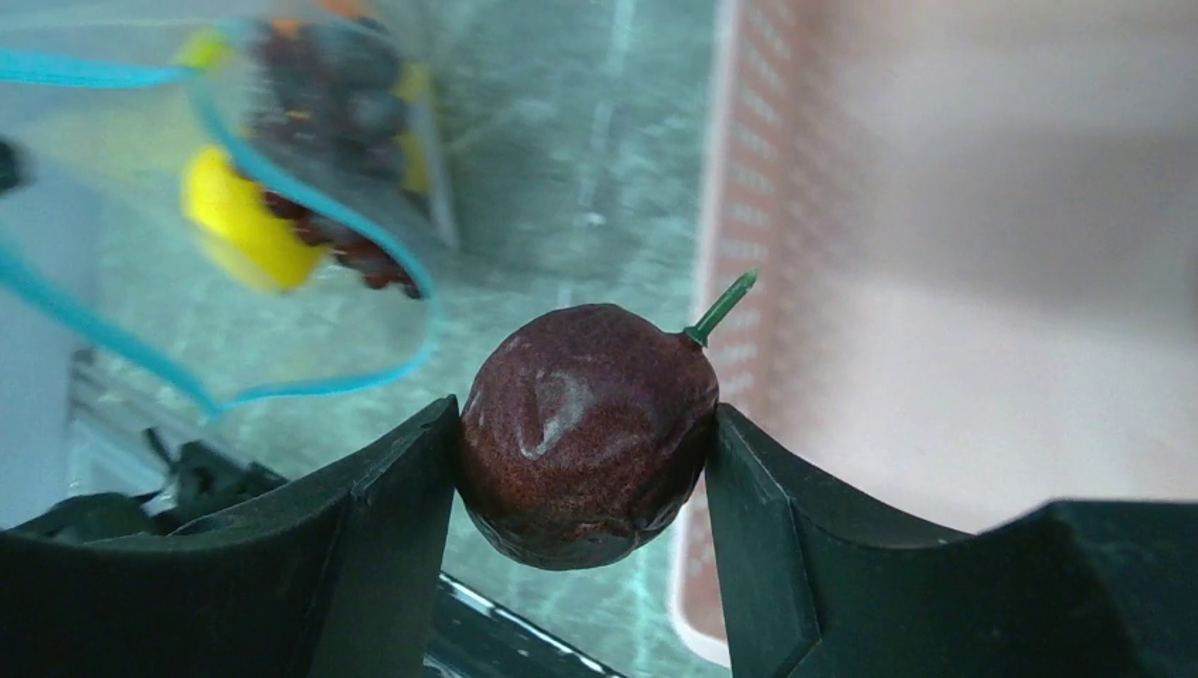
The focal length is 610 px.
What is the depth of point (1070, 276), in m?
0.246
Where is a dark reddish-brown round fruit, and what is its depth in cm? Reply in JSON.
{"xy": [588, 432], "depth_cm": 11.5}
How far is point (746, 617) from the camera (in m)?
0.102
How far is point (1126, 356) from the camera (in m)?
0.240
